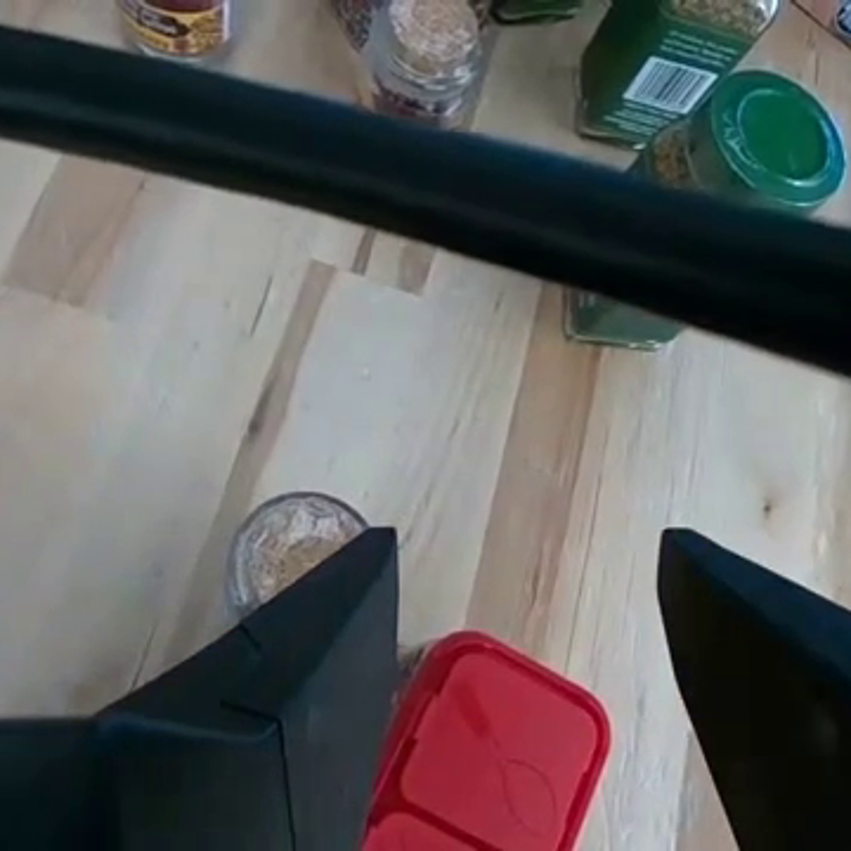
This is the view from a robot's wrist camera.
* **the dark green spice tin at pixel (755, 152) depth value (cm):** 20.7
* **sideways offset of the dark green spice tin at pixel (755, 152) from fingertips (cm):** 6.9 right
* **the red-lidded tin at pixel (497, 745) left/right from fingers (cm):** 0.3 left
* **axial distance tip to the red-lidded tin at pixel (497, 745) (cm):** 3.5
